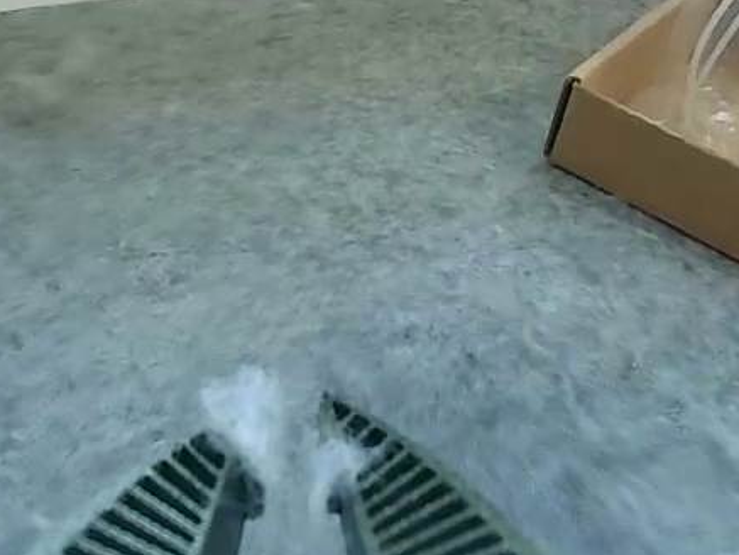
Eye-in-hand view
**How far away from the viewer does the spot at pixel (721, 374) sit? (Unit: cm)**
26.4 centimetres.

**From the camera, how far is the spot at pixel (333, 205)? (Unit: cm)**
31.0 centimetres.

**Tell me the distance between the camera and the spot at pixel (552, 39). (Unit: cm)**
40.7 centimetres.

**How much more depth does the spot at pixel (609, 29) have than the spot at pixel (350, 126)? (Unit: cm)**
7.0 centimetres.

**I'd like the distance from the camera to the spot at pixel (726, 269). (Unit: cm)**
29.8 centimetres.

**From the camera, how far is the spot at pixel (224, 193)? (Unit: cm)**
31.1 centimetres.

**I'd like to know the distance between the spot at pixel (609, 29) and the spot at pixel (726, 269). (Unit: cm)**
17.4 centimetres.

